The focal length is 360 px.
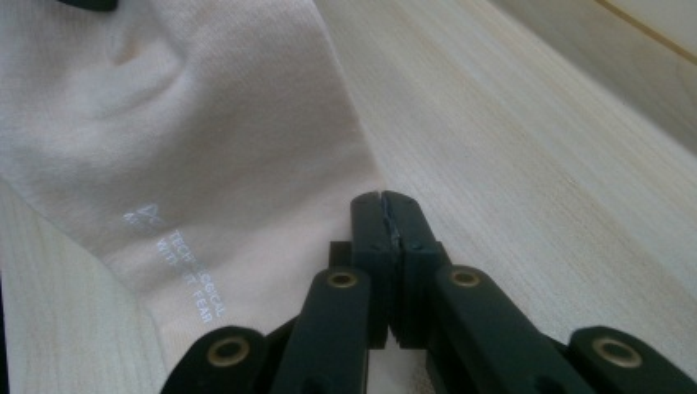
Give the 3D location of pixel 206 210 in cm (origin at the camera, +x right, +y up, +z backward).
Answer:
(-4.2, -0.4, -10.7)

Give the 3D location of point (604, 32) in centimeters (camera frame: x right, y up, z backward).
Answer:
(9.8, 6.3, -13.5)

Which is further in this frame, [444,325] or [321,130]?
[321,130]

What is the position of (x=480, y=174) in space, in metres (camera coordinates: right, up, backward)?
(0.045, 0.007, -0.120)

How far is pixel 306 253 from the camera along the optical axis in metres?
0.099

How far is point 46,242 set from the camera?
136 mm

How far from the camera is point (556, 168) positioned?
4.62 inches

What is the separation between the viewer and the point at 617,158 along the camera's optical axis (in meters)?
0.116

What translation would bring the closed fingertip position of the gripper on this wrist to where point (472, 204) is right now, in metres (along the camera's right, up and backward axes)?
(0.032, 0.004, -0.004)

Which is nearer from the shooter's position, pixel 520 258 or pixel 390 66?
pixel 520 258

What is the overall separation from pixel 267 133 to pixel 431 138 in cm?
5.8

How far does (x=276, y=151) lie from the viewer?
11.0 centimetres

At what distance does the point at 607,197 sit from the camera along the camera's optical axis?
11.1 cm

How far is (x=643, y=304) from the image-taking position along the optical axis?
9.8 cm

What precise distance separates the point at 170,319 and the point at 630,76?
17.1cm

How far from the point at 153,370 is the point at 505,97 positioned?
0.494ft

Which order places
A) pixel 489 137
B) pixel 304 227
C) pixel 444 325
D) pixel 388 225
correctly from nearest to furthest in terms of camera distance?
pixel 444 325 < pixel 388 225 < pixel 304 227 < pixel 489 137

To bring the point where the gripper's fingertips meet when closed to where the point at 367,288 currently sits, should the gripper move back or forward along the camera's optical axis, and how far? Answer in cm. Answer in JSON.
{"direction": "back", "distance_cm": 4.8}

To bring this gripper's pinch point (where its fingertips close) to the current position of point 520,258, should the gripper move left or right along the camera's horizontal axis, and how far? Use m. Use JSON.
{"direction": "right", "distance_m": 0.043}

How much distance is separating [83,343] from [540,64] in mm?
189

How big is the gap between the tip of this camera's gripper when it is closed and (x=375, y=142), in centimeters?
3.1

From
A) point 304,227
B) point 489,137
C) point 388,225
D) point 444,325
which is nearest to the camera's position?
point 444,325

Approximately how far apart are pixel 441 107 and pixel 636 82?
6.8 cm

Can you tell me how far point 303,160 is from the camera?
110 mm

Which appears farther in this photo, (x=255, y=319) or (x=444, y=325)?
(x=255, y=319)

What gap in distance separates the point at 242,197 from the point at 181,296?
32 millimetres

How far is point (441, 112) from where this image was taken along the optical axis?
132 mm
